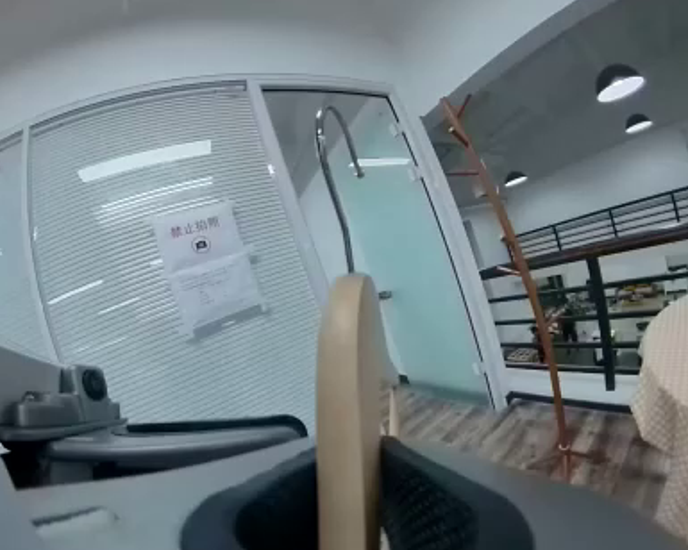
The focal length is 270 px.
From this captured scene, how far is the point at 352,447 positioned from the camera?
0.208ft

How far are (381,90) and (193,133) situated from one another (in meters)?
1.253

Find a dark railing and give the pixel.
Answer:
(681,233)

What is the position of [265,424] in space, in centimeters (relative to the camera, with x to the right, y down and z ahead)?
(-3.7, 6.7, 11.0)

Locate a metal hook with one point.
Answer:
(320, 138)

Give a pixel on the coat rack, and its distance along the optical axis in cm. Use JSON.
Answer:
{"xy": [535, 300], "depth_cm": 83.4}

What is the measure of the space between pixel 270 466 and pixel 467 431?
2033 mm

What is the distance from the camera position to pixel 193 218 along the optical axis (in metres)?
1.051

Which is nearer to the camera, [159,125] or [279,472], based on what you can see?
[279,472]

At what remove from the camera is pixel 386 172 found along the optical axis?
1989mm

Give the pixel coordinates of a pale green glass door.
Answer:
[410, 277]

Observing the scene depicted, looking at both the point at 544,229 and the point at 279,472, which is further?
the point at 544,229

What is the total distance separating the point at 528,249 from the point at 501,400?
633.2cm

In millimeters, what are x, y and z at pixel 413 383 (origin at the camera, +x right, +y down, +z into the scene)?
(673, 1049, 2425)

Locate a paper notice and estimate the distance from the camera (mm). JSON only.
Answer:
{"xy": [208, 274], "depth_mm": 1040}

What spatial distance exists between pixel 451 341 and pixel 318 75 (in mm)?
2007

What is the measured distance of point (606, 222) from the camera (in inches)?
179.24

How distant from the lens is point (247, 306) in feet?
3.579

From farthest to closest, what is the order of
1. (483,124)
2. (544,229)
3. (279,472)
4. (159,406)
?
(544,229)
(483,124)
(159,406)
(279,472)

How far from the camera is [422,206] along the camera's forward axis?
1787 mm

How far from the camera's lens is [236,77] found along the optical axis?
1226 millimetres

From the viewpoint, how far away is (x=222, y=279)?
106.0 cm
